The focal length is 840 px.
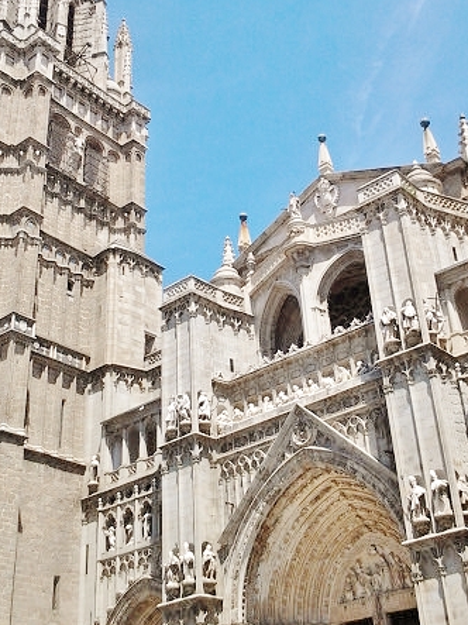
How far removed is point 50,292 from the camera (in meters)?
31.0

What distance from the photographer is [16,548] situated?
84.8ft

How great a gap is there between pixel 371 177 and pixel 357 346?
705 centimetres

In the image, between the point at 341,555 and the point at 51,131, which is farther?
the point at 51,131

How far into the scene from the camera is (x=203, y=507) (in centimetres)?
2355

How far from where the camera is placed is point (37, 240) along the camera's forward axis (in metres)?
30.7

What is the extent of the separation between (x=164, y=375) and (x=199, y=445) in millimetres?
3192

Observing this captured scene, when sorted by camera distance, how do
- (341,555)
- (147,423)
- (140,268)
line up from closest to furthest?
(341,555) < (147,423) < (140,268)

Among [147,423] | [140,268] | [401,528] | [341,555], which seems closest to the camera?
[401,528]

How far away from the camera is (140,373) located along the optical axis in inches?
1227

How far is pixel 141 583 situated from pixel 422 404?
10968mm

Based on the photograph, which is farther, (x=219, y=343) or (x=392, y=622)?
(x=219, y=343)

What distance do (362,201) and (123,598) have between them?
45.4 feet

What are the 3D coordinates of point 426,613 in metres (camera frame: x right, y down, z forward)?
(4.13, 6.43, 18.09)

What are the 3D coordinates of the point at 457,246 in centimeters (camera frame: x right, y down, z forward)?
(632, -187, 2349)

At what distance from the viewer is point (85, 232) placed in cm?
3373

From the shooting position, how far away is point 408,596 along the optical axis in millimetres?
21770

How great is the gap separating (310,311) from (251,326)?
112 inches

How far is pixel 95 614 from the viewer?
1048 inches

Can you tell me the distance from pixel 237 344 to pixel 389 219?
7.47 meters

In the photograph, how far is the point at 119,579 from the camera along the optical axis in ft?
86.9

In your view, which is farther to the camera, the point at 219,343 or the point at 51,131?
the point at 51,131

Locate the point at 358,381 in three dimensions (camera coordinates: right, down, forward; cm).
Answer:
(325, 180, 2187)
